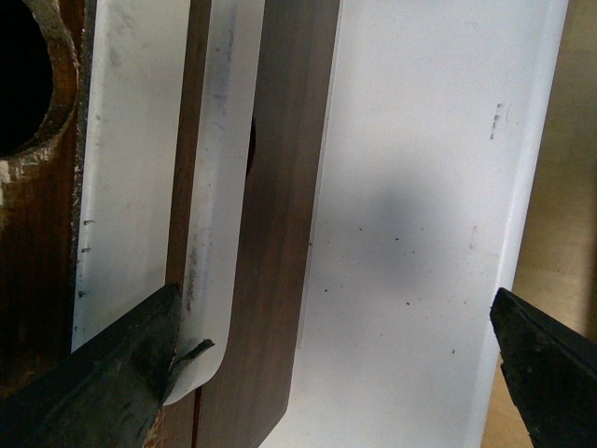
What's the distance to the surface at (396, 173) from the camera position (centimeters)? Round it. 24
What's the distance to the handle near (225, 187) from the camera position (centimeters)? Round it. 9
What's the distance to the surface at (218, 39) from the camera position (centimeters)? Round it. 9
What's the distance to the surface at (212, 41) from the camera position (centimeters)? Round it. 9
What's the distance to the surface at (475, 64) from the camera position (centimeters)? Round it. 22
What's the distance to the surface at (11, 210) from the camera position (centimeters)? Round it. 8
